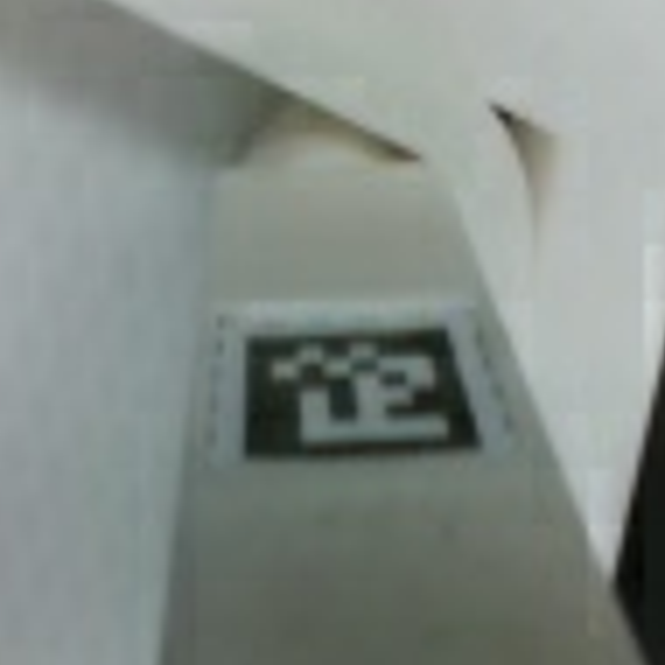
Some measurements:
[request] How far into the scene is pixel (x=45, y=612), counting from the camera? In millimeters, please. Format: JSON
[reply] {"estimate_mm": 189}
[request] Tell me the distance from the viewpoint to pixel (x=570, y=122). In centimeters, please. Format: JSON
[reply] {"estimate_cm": 15.1}
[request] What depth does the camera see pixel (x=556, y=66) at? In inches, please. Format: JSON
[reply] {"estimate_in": 5.9}
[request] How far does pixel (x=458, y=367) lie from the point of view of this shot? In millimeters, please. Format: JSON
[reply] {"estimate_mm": 105}
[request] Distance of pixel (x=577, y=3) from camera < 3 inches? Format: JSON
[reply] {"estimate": false}
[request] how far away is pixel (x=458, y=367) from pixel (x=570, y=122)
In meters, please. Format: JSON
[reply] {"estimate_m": 0.053}
